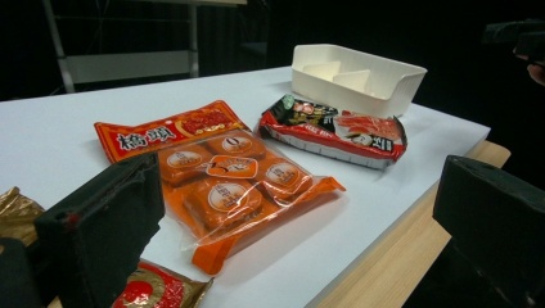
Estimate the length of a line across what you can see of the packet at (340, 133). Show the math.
Actual size: about 19.5 cm
Opposite edges: (262, 116), (406, 147)
Size in pixels = sqrt((406 - 262)^2 + (147 - 116)^2) = 147 px
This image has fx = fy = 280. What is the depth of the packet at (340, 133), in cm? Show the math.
Depth = focal length * actual size / size in pixels = 280 * 19.5 / 147 = 37.1 cm
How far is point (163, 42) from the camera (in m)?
2.04
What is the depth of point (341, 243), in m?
0.25
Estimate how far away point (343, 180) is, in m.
0.34
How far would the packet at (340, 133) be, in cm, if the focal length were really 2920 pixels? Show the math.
Depth = focal length * actual size / size in pixels = 2920 * 19.5 / 147 = 387.3 cm
